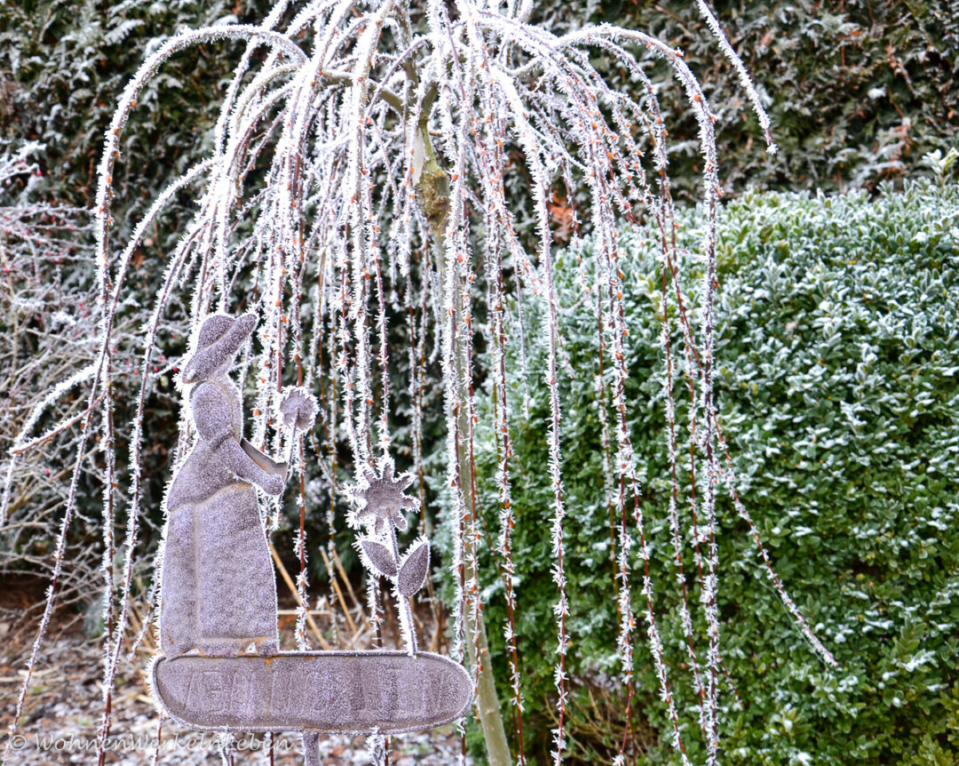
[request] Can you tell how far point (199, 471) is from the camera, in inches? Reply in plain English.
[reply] The distance between the lens and point (199, 471) is 36.3 inches.
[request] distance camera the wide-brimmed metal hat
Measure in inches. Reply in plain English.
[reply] The wide-brimmed metal hat has a depth from the camera of 36.2 inches.
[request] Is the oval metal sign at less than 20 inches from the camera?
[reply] no
